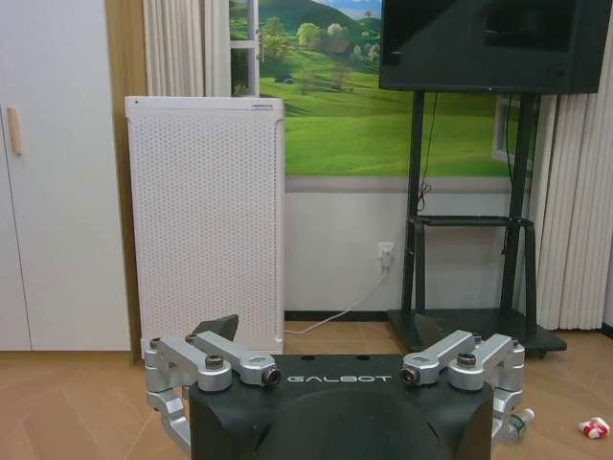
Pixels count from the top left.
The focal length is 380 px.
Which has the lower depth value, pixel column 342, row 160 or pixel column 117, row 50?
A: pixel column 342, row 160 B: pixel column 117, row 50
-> B: pixel column 117, row 50
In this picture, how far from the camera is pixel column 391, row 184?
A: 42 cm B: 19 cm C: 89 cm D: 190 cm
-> D: 190 cm
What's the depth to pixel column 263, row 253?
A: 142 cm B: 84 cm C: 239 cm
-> A: 142 cm
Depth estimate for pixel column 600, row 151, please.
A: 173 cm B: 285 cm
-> A: 173 cm
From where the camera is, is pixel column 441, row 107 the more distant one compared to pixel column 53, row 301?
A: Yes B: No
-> A: Yes
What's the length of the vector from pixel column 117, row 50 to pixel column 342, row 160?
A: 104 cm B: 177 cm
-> A: 104 cm
